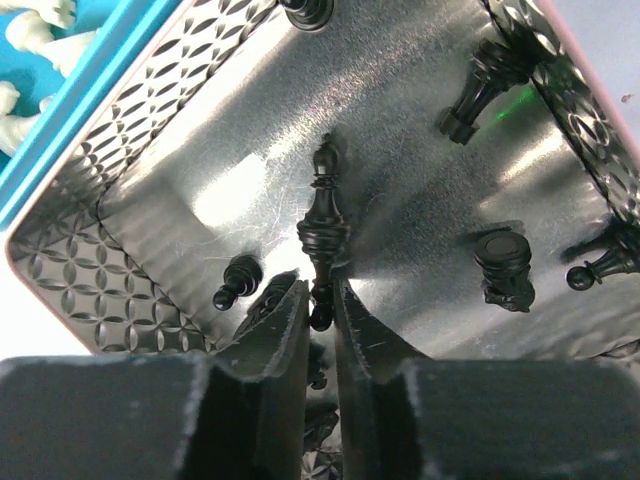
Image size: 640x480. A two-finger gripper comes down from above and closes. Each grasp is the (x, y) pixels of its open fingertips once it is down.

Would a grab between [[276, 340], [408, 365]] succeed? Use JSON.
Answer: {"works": false, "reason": "misses"}

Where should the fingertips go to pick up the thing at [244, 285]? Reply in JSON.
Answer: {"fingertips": [[192, 234], [282, 327]]}

